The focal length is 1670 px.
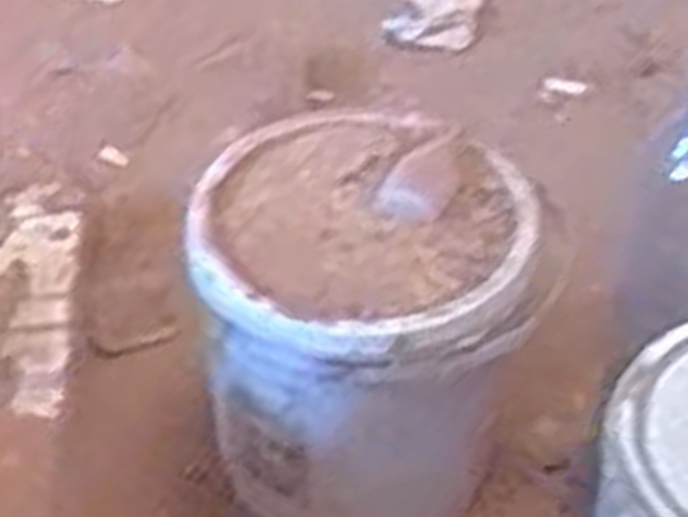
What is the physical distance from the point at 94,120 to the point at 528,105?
357 mm

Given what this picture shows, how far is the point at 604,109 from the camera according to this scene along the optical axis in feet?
4.583

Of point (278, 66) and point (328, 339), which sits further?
point (278, 66)

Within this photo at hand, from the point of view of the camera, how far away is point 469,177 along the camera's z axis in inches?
37.80

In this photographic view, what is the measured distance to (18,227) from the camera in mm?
1139

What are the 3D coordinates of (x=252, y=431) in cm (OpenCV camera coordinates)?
(-5.3, 10.0, 96.0)

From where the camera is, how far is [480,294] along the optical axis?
868 millimetres

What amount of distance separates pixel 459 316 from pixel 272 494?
213 mm

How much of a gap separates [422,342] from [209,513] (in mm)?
277

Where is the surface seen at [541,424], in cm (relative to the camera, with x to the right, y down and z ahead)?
(13.8, 11.6, 115.8)

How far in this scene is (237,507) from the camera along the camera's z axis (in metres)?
1.050

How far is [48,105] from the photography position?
141.0 centimetres

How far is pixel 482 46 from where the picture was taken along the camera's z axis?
145.1 cm

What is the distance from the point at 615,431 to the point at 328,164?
0.260 metres

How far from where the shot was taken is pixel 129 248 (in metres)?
1.202

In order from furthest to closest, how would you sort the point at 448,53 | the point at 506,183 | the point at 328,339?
the point at 448,53
the point at 506,183
the point at 328,339

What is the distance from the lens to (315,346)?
2.835ft

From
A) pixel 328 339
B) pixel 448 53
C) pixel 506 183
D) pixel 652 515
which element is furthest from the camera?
pixel 448 53

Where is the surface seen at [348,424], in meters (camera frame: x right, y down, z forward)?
(0.002, 0.090, 0.898)

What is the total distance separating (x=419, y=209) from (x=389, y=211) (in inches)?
0.67

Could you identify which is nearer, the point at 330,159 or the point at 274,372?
the point at 274,372

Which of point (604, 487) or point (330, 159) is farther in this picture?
point (330, 159)

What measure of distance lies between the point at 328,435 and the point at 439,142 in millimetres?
184
